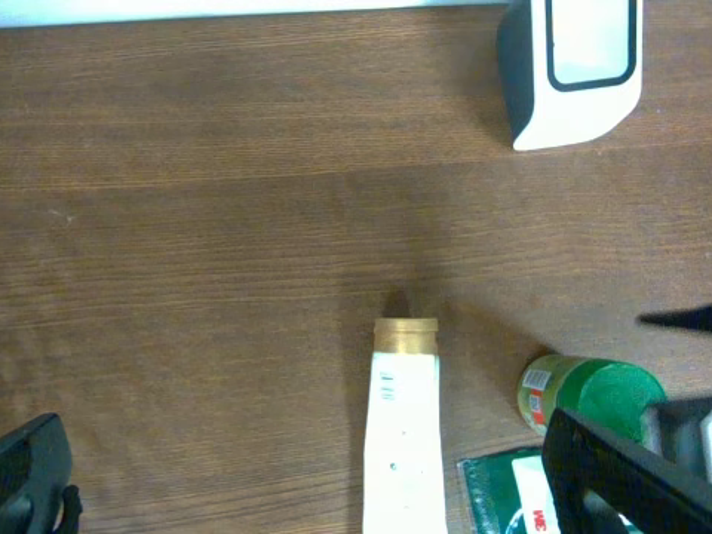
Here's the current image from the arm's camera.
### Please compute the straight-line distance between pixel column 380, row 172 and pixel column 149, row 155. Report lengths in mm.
196

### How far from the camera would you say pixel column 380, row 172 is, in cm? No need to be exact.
42

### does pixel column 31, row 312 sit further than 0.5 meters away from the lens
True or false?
False.

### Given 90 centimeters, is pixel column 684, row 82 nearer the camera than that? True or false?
True.

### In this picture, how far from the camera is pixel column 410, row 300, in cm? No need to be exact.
41

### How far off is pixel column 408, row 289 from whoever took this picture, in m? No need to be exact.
0.41

